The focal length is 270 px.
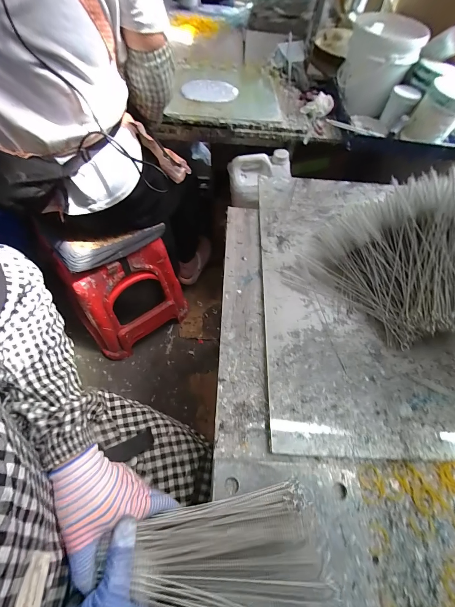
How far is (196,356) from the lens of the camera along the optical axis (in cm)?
112.4

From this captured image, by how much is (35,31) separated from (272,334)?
1.855ft

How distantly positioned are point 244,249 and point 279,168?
392 mm

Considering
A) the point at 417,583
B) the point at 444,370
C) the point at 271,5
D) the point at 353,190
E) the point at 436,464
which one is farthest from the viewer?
the point at 271,5

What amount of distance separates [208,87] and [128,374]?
996mm

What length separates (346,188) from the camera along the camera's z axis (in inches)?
24.92

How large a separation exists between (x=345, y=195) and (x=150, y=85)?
1.521 ft

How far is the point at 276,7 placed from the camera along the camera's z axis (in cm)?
91.2

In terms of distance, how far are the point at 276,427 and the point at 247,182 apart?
2.253 ft

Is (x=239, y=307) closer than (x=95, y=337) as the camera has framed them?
Yes

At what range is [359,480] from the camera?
0.355m

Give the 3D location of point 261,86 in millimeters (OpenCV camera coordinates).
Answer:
(110, -694, 892)

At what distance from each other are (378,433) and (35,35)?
751 mm

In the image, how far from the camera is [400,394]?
1.335 feet

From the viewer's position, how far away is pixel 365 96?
0.754 meters

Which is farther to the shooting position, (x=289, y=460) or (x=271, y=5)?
(x=271, y=5)

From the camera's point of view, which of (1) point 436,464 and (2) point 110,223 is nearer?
(1) point 436,464

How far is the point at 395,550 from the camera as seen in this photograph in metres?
0.322

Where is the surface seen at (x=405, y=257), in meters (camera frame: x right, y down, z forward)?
(0.277, -0.071, 0.428)

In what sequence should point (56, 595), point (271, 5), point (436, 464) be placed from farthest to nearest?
point (271, 5)
point (436, 464)
point (56, 595)

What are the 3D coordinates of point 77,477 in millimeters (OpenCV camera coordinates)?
(-162, 188, 289)

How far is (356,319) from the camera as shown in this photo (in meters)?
0.466

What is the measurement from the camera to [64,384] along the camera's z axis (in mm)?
315
